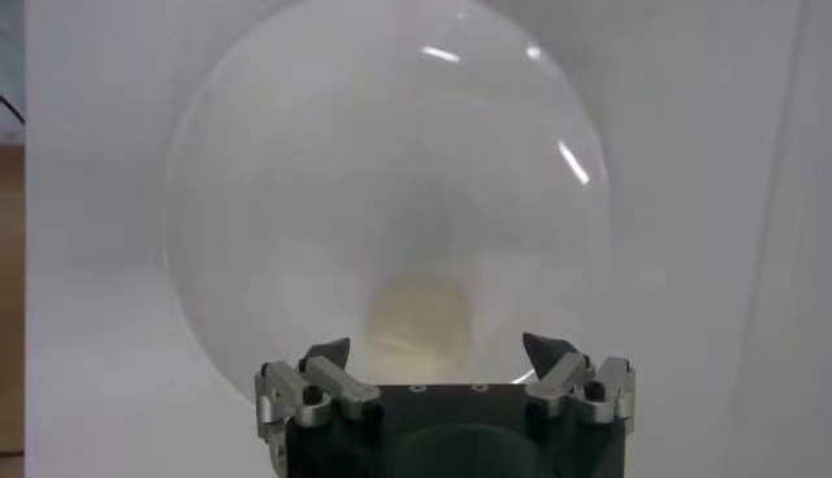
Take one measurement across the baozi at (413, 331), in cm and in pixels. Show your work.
Real size ≈ 7.9 cm
Opposite edges: (368, 331), (471, 331)
Apparent size = 471 − 368 = 103 px
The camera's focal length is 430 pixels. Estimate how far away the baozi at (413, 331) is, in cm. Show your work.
Depth = focal length × real size ÷ apparent size = 430 × 7.9 ÷ 103 = 33.0 cm
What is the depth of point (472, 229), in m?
0.325
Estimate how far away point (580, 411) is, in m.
0.151
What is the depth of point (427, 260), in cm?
31.9
